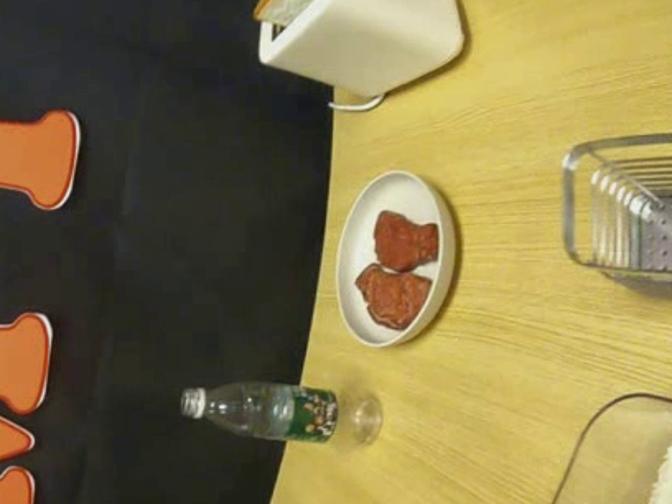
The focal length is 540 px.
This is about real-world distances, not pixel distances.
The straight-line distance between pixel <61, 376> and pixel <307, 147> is 544mm.
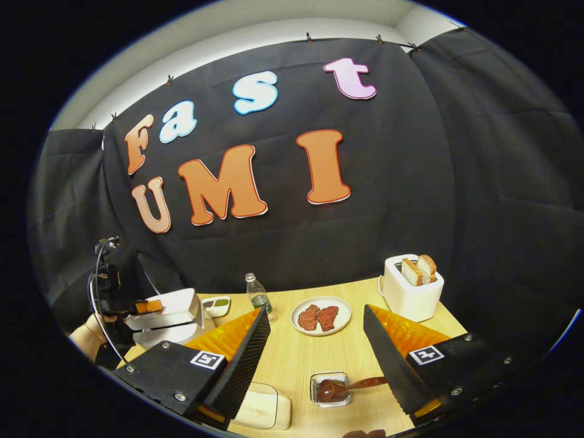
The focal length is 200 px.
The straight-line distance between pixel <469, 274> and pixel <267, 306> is 828mm.
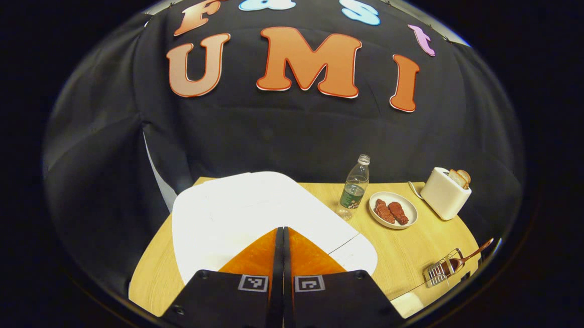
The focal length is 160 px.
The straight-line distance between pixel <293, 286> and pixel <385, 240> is 432mm.
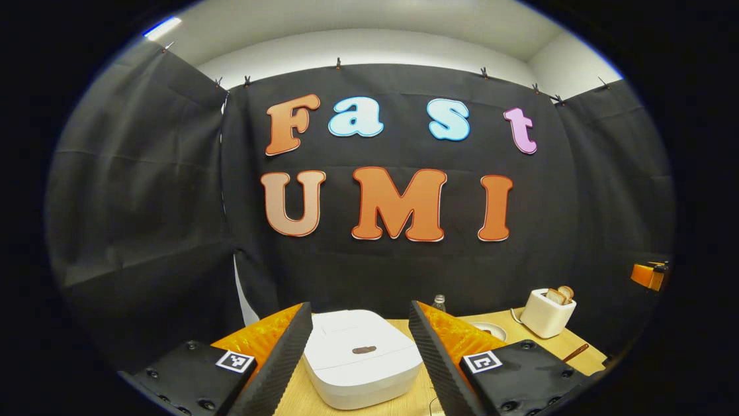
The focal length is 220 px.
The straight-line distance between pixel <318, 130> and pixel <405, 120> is 376mm.
